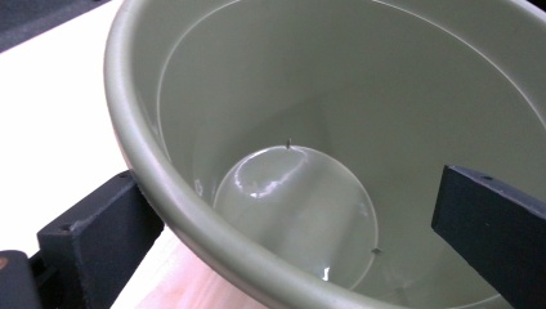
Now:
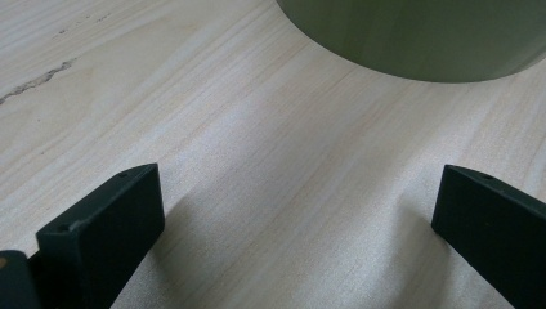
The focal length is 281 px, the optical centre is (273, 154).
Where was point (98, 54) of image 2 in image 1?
out of view
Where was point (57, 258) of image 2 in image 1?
on the gripper
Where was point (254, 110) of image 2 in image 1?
out of view
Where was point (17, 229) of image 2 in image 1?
out of view
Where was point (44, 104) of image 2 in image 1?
out of view
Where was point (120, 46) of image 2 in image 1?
out of view
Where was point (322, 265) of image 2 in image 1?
out of view
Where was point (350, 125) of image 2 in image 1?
out of view
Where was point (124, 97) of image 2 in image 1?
out of view
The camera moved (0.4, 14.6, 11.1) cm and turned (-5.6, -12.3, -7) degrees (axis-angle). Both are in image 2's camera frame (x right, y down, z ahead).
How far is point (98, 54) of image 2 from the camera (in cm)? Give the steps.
In image 1: out of view, so can't triangulate
Estimated depth: about 13.3 cm
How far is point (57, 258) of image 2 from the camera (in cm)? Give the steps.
In image 1: it moves with the camera, so can't triangulate
Estimated depth: about 5.2 cm
